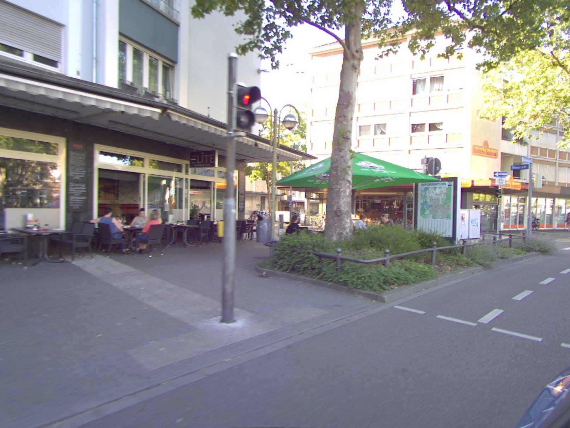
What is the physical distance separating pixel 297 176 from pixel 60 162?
21.2ft

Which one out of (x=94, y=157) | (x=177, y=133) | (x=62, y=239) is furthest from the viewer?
(x=177, y=133)

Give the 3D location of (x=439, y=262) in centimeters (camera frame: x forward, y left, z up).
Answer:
(842, -361, -110)

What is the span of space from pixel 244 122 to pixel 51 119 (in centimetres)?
713

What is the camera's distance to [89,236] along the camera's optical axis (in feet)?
27.9

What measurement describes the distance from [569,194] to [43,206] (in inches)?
1599

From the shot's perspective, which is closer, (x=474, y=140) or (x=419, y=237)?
(x=419, y=237)

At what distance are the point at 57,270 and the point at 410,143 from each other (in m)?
25.6

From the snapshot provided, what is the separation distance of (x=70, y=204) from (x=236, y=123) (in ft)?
23.6

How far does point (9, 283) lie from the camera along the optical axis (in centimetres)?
608

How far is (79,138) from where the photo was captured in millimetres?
9359

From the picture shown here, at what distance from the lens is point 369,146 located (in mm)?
28774

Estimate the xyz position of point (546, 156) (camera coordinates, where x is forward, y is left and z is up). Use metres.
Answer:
(31.87, -23.00, 4.89)

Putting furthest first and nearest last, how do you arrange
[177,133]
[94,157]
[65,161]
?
[177,133] > [94,157] > [65,161]

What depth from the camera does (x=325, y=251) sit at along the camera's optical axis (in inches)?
276

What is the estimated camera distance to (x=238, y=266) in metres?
8.34

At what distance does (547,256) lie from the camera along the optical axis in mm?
11516

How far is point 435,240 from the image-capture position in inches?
382

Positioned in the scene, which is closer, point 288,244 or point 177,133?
point 288,244

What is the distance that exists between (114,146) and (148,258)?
3.69m

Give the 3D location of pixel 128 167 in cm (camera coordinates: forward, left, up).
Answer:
(1092, 490, 140)

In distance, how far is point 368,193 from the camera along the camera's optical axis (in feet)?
109

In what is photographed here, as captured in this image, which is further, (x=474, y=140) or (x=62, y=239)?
(x=474, y=140)
